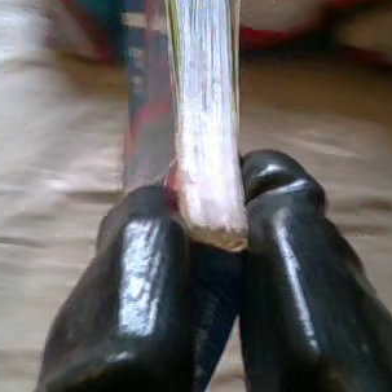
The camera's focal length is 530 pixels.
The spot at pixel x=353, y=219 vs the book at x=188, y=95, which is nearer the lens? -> The book at x=188, y=95, it seems.
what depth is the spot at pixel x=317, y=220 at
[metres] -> The spot at pixel x=317, y=220 sits about 0.075 m away.
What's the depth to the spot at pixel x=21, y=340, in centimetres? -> That's 44.5 cm.
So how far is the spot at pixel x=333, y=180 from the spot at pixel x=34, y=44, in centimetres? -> Around 50.6 cm.
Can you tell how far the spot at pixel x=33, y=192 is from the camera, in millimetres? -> The depth is 580 mm.
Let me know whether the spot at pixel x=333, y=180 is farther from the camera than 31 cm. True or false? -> True
